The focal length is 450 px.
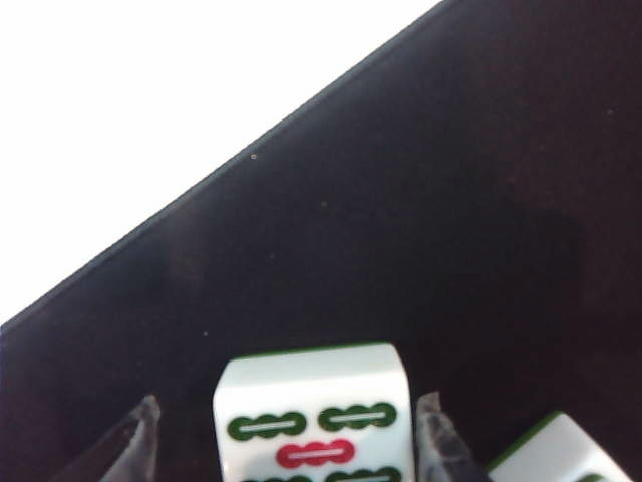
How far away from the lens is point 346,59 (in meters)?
0.115

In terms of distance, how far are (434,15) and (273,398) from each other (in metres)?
0.099

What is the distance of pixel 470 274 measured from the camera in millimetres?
122

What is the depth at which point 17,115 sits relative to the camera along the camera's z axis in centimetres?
11.5

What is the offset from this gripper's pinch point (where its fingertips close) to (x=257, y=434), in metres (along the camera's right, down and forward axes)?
(-0.007, 0.005, 0.008)

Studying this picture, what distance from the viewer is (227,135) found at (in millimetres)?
117

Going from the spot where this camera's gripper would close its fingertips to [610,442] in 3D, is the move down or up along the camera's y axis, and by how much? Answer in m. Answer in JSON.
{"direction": "down", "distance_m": 0.019}

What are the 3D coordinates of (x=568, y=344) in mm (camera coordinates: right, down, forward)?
(65, 28, 125)

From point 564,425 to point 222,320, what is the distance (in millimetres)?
94

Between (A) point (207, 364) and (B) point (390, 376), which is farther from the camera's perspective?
(A) point (207, 364)

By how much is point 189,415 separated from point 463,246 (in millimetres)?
87

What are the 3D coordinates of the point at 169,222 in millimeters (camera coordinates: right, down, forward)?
(-41, -5, 118)

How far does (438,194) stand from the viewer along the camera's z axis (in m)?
0.118

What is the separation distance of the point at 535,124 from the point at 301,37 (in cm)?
6.3

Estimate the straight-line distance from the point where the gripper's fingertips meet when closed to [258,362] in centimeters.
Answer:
2.5

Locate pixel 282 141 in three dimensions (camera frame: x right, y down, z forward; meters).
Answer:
(-0.012, -0.026, 0.116)

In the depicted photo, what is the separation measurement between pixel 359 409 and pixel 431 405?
0.089 ft

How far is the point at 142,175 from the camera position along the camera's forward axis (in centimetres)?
11.8

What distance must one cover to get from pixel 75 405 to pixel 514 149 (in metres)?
0.135

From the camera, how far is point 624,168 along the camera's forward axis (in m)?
0.119

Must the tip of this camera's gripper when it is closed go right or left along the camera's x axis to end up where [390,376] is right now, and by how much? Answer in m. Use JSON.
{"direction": "right", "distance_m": 0.023}

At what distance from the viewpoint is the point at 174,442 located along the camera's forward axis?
0.126 m

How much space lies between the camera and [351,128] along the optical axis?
0.115 metres

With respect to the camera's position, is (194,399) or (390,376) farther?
(194,399)
